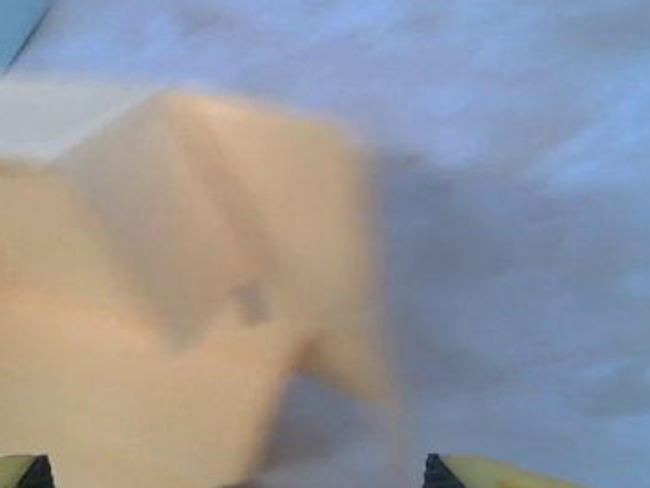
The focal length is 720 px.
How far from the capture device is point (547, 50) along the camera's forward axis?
321 millimetres

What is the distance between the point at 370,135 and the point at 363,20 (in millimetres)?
78

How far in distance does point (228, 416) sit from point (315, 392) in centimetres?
2.9

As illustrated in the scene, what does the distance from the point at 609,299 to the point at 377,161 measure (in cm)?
9.9

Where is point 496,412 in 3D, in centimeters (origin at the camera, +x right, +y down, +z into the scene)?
(5.1, 5.1, 22.7)

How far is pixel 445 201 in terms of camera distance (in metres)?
0.277

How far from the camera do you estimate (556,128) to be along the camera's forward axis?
0.964 ft

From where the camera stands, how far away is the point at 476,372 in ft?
0.771

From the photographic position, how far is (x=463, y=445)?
8.71 inches

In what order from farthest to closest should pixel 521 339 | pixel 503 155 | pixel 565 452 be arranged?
pixel 503 155 > pixel 521 339 > pixel 565 452

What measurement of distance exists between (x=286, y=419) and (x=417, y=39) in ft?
0.626

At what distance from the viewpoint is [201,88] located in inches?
12.93

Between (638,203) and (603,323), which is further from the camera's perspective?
(638,203)

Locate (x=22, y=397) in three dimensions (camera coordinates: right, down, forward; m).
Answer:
(-0.104, 0.053, 0.238)

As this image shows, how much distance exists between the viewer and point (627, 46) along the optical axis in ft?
1.041

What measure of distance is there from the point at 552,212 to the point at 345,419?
0.357 feet

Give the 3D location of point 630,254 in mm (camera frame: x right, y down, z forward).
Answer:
(103, 3, 257)

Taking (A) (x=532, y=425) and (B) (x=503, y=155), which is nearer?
(A) (x=532, y=425)

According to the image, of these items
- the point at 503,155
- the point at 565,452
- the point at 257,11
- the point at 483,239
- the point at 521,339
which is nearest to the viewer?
the point at 565,452

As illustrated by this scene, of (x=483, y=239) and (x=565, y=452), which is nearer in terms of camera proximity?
(x=565, y=452)

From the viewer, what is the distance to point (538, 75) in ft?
1.025

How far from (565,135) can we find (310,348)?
0.135 metres

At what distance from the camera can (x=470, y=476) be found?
0.085 m
